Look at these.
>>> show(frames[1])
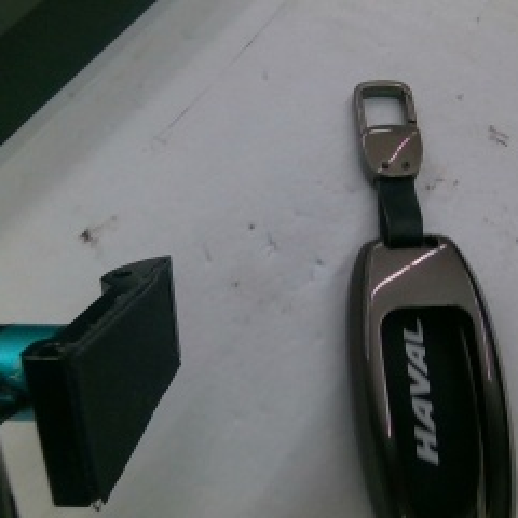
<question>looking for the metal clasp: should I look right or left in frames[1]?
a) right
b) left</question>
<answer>a</answer>
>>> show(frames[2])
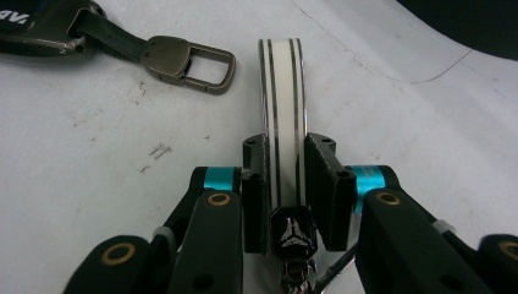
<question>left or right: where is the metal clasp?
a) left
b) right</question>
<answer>a</answer>
